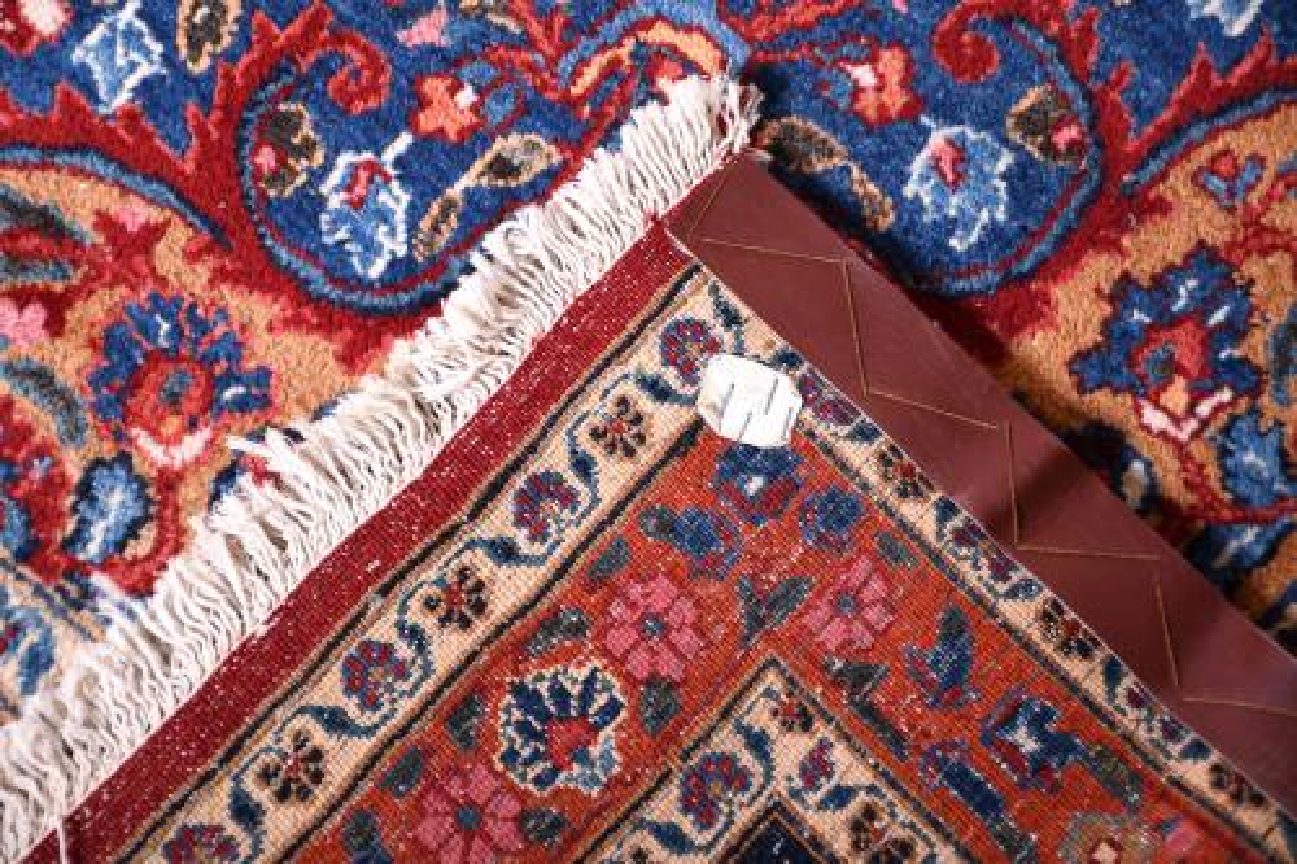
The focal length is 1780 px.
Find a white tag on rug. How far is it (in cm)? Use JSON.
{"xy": [748, 400], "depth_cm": 82.8}
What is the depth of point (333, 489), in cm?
82.7
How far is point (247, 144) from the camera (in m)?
0.863
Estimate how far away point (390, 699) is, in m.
0.819
